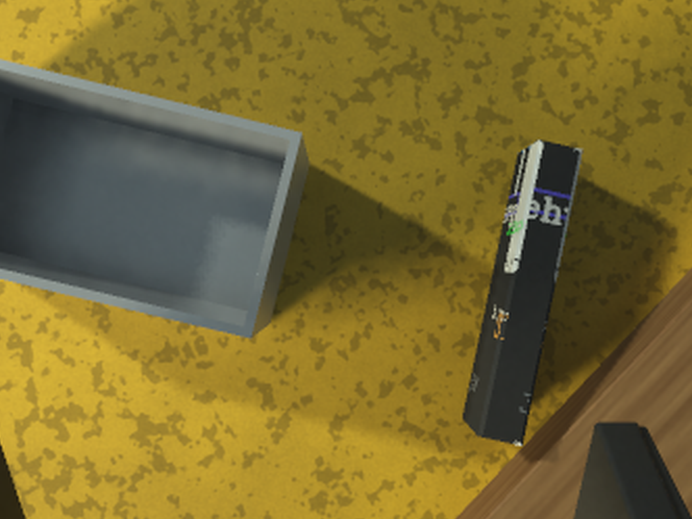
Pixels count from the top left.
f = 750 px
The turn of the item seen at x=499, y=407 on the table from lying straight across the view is 77 deg.
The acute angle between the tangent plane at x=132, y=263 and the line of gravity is 90 deg.
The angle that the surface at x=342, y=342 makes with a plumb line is 90 deg.
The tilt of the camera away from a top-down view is 1 deg.
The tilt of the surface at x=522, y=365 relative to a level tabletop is 0 deg.
